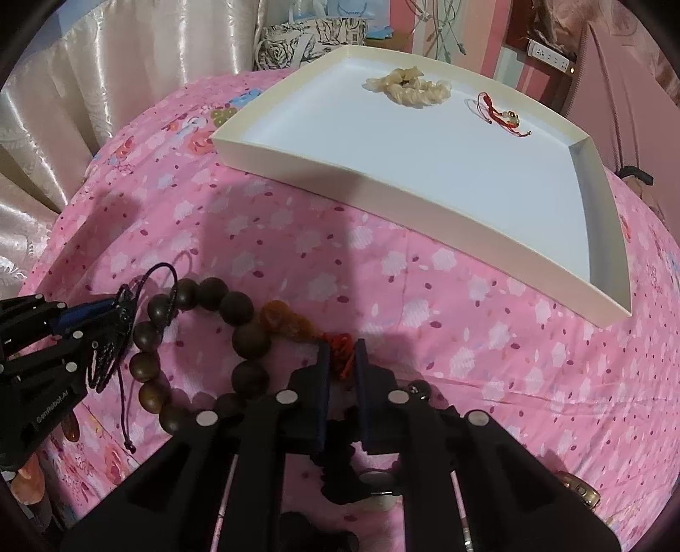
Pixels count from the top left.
- pixel (222, 297) distance from lens: 132 mm.
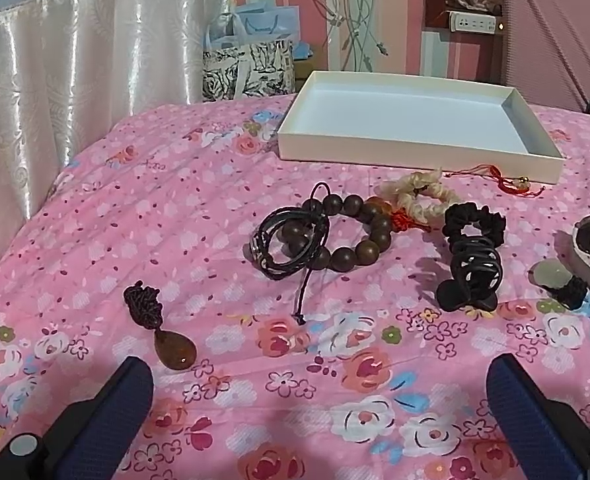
- pixel (31, 67) distance from lens: 370 mm.
